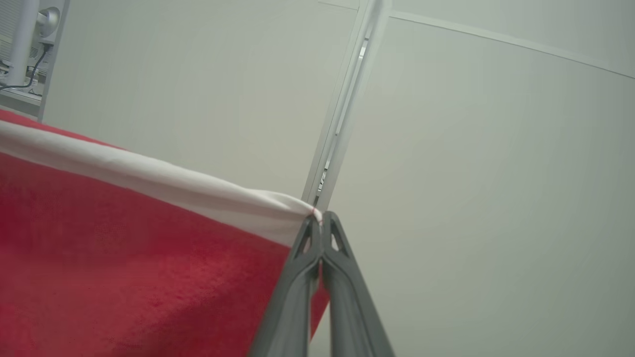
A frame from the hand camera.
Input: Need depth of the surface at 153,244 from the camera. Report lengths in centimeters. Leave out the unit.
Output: 12.3
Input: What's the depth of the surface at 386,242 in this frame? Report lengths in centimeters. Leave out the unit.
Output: 62.1
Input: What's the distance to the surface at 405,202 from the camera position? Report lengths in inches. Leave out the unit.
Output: 24.1
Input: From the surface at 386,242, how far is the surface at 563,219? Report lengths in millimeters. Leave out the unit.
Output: 407
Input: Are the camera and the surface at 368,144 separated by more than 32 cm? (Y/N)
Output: Y
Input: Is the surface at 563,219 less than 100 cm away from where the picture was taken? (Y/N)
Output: Y
